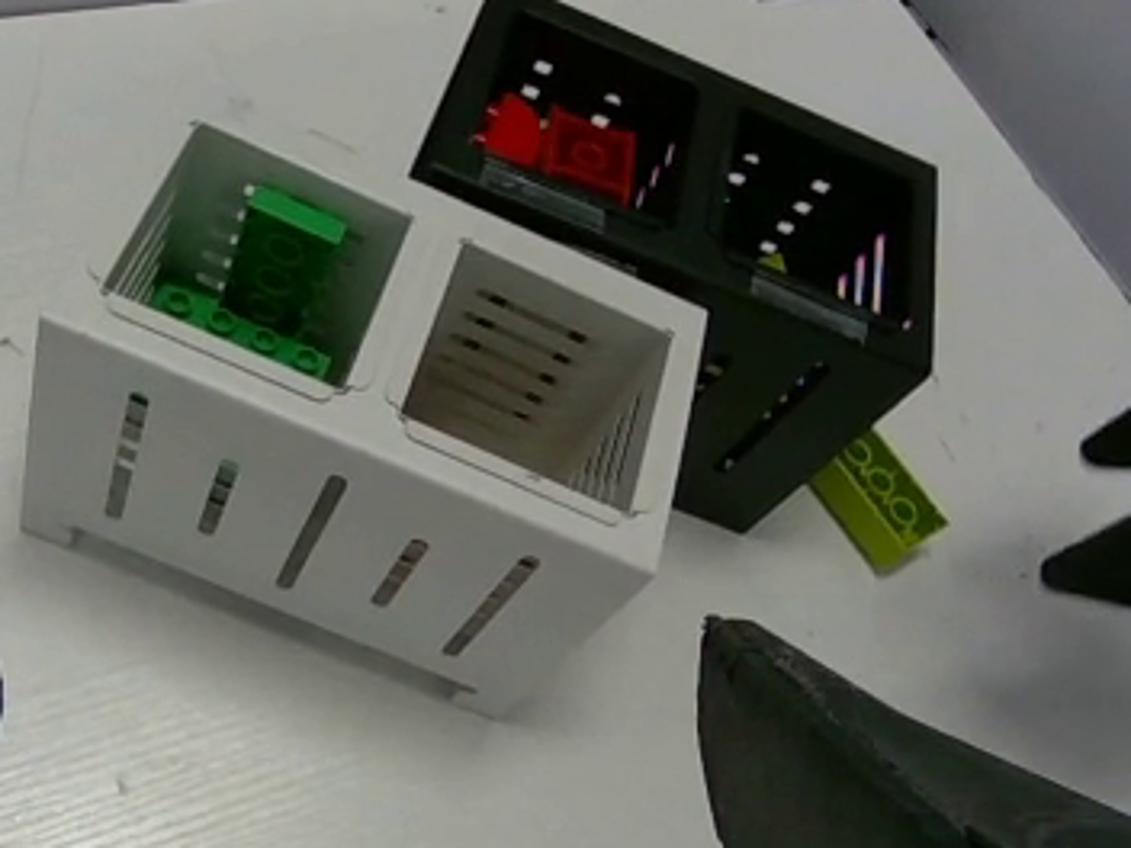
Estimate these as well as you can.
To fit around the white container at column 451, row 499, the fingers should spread 18 centimeters.
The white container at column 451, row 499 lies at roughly 36 centimeters from the camera.
